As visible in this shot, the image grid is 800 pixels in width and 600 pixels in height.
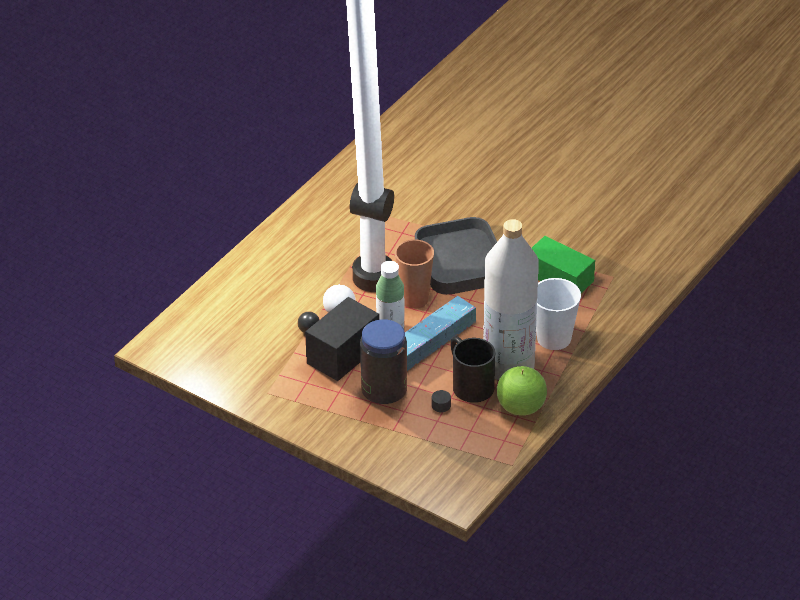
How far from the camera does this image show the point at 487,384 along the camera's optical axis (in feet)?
14.167

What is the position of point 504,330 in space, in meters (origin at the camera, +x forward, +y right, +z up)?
(4.294, 0.173, -0.051)

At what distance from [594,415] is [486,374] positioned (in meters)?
1.227

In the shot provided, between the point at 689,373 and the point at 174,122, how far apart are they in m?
1.462

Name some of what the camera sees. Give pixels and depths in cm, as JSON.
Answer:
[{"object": "box", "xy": [338, 338], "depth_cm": 434.2}]

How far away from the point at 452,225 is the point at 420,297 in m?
0.209

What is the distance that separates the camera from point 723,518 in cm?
527.0

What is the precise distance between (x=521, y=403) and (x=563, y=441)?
1.186 meters

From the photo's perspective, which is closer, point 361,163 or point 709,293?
point 361,163

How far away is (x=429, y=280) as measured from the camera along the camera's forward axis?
4478 millimetres

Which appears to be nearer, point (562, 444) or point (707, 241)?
point (707, 241)

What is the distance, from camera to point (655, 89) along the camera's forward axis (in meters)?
4.963

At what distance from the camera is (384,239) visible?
14.747 ft

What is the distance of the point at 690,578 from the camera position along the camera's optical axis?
16.900ft

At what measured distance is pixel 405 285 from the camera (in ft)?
14.668

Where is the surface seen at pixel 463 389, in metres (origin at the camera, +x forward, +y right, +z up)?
(4.322, 0.106, -0.149)

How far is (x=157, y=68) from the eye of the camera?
6.396 meters

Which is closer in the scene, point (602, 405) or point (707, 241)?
point (707, 241)
